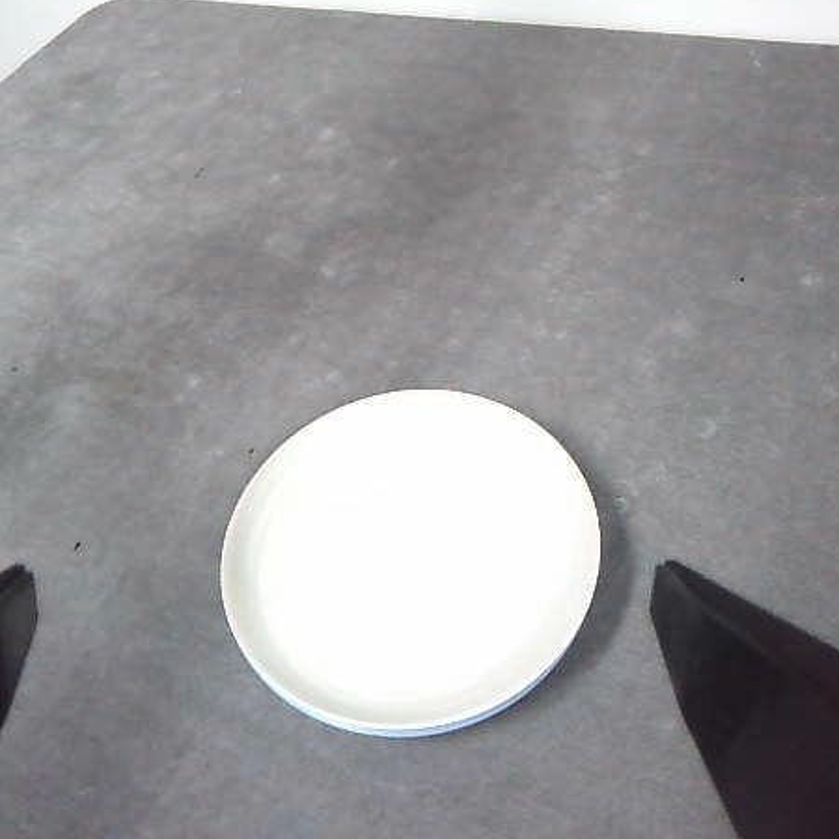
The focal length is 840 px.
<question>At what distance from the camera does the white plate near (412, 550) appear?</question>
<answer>That's 47.4cm.</answer>
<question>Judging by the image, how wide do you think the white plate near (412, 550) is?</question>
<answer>Close to 20.1cm.</answer>
